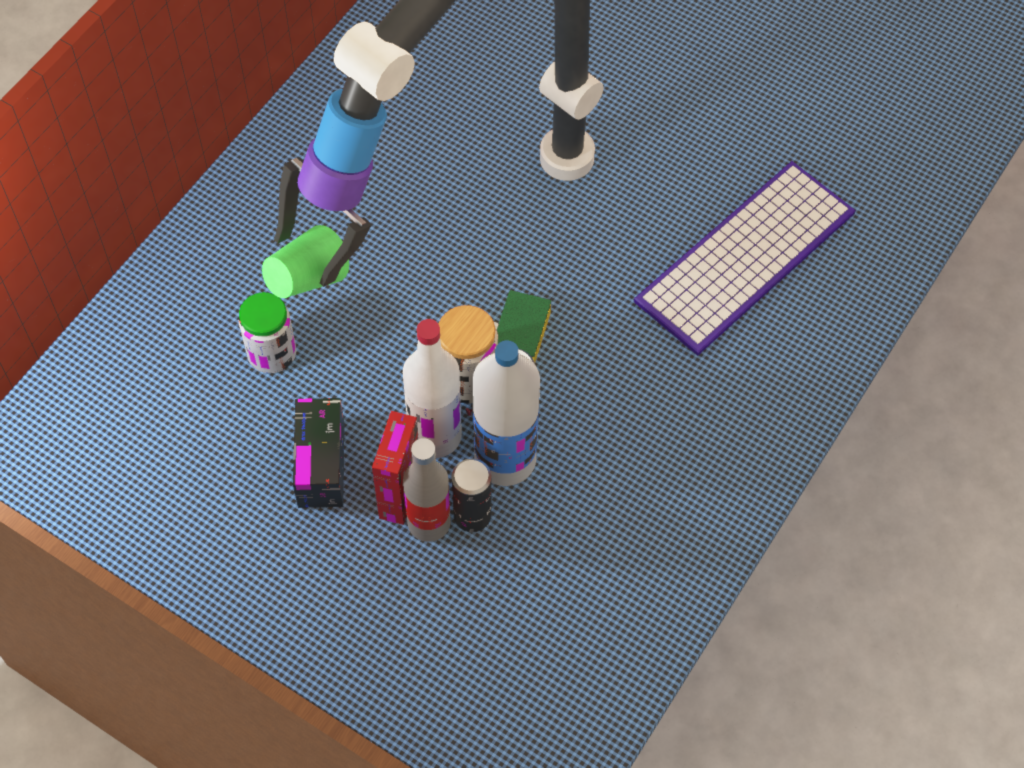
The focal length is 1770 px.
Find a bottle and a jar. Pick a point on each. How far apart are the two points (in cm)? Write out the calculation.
Bottle: at (433, 390), depth ~ 234.4 cm
Jar: at (267, 332), depth ~ 247.4 cm
Offset across the image ~ 25.2 cm
Depth offset = 247.4 - 234.4 = 13.0 cm
Distance = sqrt(offset across the image**2 + depth offset**2) = sqrt(25.2**2 + 13.0**2) = 28.4 cm
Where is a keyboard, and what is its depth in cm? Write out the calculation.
Position in the image: (744, 257)
Edges: (717, 225), (772, 287)
Size in pixels = sqrt((772 - 717)**2 + (287 - 225)**2) = 83 px
Actual size ~ 13.0 cm
Distance = focal length * actual size / size in pixels = 1770 * 13.0 / 83 = 277.2 cm
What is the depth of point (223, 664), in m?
2.018
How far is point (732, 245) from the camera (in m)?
2.669
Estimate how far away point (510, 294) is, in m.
2.602
